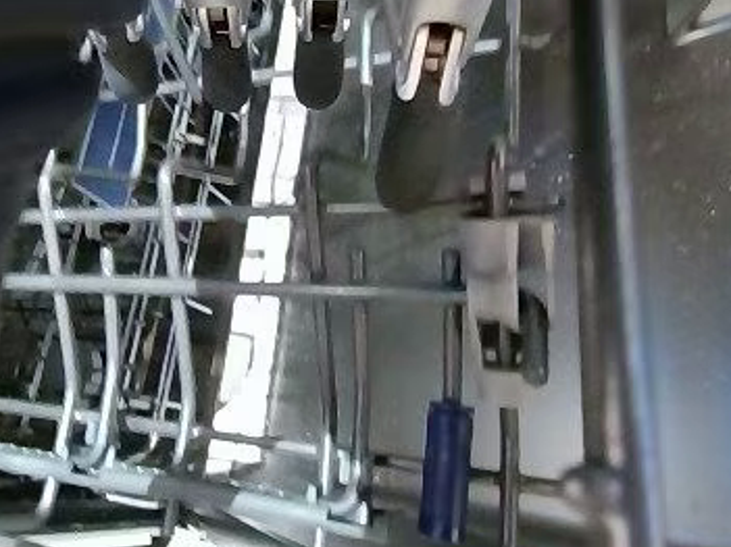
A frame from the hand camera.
Which is closest to the camera between pixel [5, 127] and pixel [517, 306]?
Answer:
Pixel [5, 127].
Tell me if pixel [55, 71] is nearer to the camera than 14 centimeters. Yes or no?
Answer:
Yes.
Pixel [5, 127] from pixel [205, 11], distance, in centimeters?
Answer:
8.9 centimeters.
Give the depth of pixel [421, 36] relative to the camera. (Unit: centimeters)
Answer:
12.3 centimeters.
How far off is pixel [588, 464] from whoever took this picture, in centimeters?
Answer:
8.9 centimeters.
What is the distance between the camera and pixel [496, 167], in centimeters?
Answer:
13.2 centimeters.
